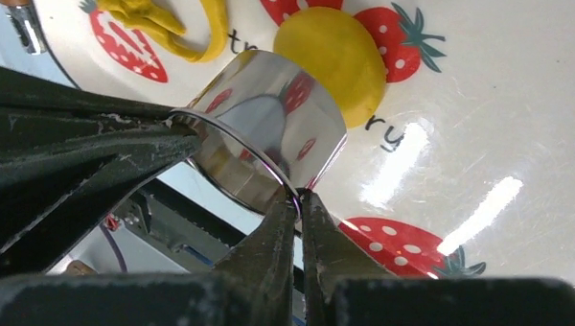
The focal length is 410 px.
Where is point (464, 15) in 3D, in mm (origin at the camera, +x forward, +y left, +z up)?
(133, -59, 49)

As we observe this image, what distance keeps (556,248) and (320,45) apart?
5.32 inches

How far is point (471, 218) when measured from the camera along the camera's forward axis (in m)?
0.192

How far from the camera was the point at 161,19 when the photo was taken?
20.4 cm

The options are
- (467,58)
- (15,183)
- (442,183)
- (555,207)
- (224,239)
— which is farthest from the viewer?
(224,239)

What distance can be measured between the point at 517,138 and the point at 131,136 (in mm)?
138

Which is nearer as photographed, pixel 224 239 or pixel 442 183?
pixel 442 183

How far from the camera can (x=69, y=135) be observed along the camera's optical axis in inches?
4.54

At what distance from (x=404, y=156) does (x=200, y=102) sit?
0.319 ft

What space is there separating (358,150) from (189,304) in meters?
0.175

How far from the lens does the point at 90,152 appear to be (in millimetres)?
127

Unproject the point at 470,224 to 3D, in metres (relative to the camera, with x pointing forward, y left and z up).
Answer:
(0.194, -0.087, -0.029)

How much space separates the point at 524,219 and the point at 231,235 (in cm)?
25.3

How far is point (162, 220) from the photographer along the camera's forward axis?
1.377 ft

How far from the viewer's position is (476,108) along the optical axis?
0.504 feet

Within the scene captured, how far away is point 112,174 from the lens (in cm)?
14.3

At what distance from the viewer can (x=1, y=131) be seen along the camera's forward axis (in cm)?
10.1

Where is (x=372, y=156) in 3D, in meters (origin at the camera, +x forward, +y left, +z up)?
(0.200, -0.042, 0.003)

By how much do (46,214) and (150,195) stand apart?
0.912 ft

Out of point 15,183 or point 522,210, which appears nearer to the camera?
point 15,183

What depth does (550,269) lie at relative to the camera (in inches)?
7.34

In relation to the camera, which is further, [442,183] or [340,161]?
[340,161]

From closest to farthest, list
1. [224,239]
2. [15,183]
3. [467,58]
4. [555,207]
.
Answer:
[15,183] → [467,58] → [555,207] → [224,239]
